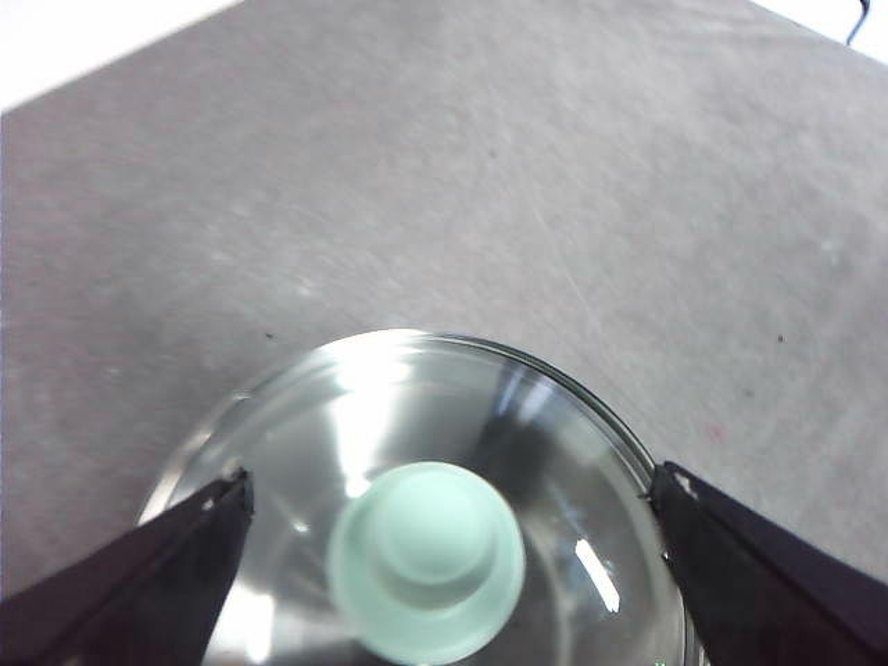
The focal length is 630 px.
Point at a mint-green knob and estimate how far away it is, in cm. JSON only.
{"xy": [426, 548], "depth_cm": 14.0}
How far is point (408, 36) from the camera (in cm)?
55.2
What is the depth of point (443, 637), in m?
0.15
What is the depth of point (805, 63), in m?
0.58
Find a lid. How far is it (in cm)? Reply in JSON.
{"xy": [368, 405], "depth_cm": 20.5}
